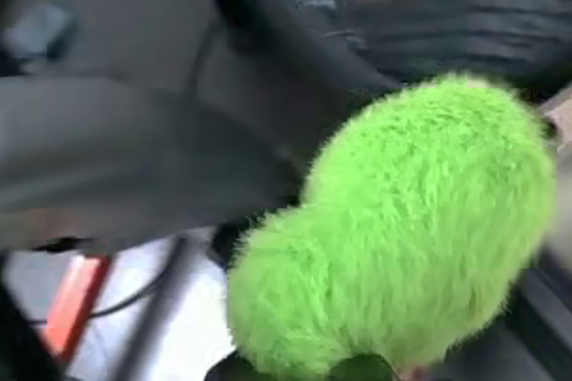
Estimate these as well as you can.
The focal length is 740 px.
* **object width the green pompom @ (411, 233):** 3.2 cm
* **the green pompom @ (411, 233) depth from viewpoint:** 9.3 cm
